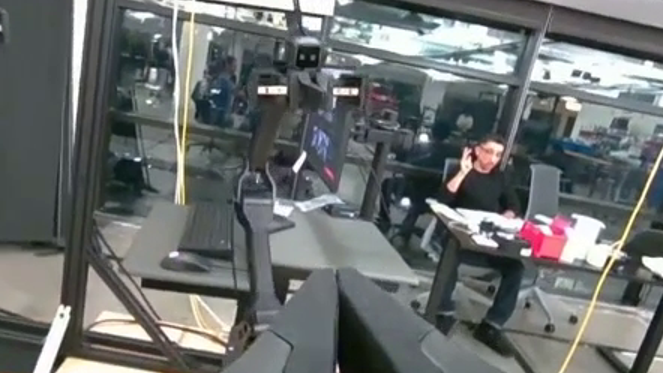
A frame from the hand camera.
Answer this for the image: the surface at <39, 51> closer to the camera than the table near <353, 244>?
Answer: no
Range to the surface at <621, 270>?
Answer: approximately 2.93 metres
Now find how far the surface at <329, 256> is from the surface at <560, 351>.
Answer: approximately 2.98 metres
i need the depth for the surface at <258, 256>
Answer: approximately 0.96 metres
